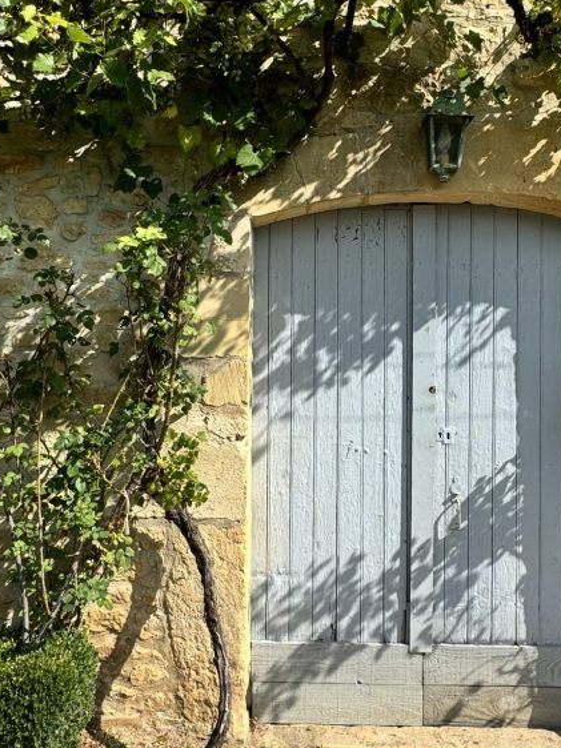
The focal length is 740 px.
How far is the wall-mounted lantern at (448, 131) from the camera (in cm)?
303.5
